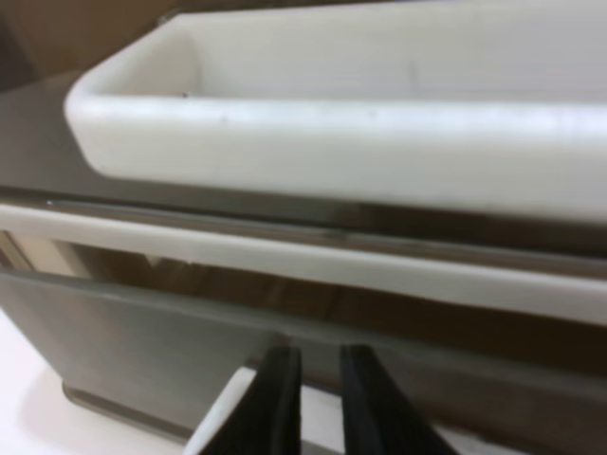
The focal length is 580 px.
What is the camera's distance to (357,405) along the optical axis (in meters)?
0.10

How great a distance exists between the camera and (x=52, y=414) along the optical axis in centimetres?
23.2

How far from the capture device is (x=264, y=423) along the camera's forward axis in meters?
0.09

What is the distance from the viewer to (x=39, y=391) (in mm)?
241

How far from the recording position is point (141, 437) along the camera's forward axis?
8.60 inches

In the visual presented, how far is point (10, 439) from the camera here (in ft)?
0.74

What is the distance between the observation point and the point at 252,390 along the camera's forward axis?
0.10 m

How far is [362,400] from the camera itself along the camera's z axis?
0.09 meters
